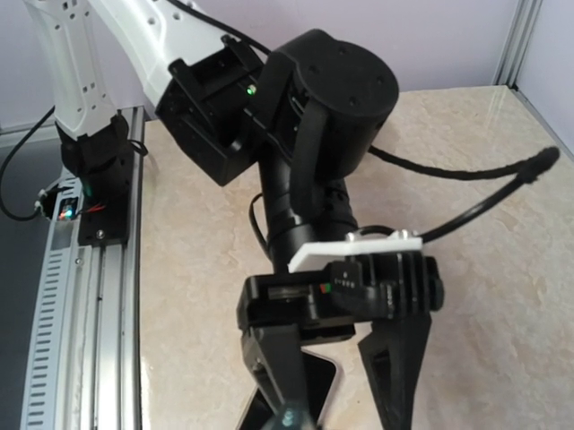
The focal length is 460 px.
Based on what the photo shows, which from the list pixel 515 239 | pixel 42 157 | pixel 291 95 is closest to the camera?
pixel 291 95

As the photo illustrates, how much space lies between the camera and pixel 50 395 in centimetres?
44.8

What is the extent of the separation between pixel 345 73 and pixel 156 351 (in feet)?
1.263

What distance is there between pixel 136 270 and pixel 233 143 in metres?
0.340

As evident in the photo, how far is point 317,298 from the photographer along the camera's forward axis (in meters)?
0.236

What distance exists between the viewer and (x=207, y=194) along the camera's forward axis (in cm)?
65.3

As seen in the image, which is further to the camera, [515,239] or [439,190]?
[439,190]

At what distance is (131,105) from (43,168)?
20.1 cm

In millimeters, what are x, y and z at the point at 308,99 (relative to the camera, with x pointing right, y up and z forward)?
(13, 57, 223)

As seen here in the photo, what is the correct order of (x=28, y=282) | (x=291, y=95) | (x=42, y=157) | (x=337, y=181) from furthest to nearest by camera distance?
(x=42, y=157), (x=28, y=282), (x=337, y=181), (x=291, y=95)

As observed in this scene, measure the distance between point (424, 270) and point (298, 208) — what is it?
92 millimetres

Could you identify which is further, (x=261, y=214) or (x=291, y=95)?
(x=261, y=214)

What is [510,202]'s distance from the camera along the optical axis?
63.8cm

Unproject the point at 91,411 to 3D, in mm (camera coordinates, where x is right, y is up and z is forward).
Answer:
(-201, -208, 440)

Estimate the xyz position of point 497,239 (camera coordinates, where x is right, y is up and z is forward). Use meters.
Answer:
(0.295, -0.033, 0.592)

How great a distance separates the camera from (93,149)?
0.536 metres

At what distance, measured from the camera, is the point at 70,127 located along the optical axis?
0.499 m

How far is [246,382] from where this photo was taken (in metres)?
0.467

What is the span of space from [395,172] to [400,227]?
0.358 ft

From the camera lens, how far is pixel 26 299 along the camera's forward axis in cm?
52.9

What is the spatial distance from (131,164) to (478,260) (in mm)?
525

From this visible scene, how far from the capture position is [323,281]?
242 mm
